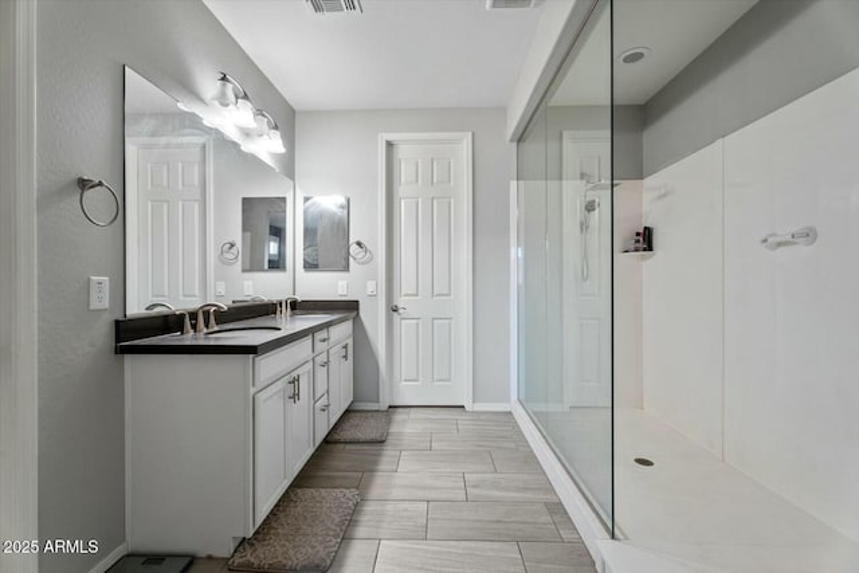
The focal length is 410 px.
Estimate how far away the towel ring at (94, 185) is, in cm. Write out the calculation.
Edge pixels: (98, 179), (98, 227)
Physical span ≈ 16.9 cm
Apparent span = 227 − 179 = 48 px
Depth = focal length × physical span ÷ apparent span = 410 × 16.9 ÷ 48 = 144.4 cm
